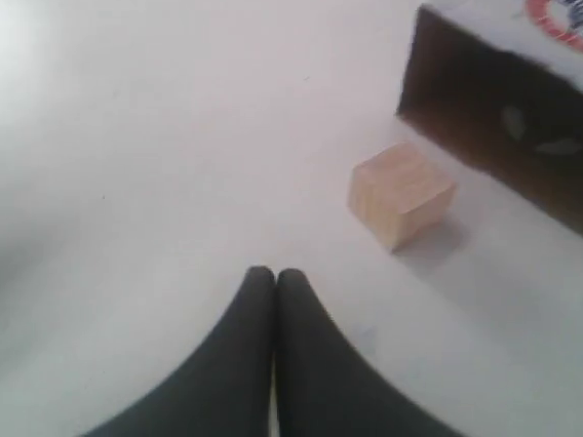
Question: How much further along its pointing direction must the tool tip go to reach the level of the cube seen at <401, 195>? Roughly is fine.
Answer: Looks like 27 centimetres.

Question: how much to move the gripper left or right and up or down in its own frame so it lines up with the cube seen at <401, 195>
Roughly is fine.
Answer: It's 11 centimetres to the right and 9 centimetres down.

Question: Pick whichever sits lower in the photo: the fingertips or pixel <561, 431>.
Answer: Pixel <561, 431> is lower in the photo.

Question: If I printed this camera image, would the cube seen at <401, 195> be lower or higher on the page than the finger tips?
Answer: The cube seen at <401, 195> is higher in the camera image.

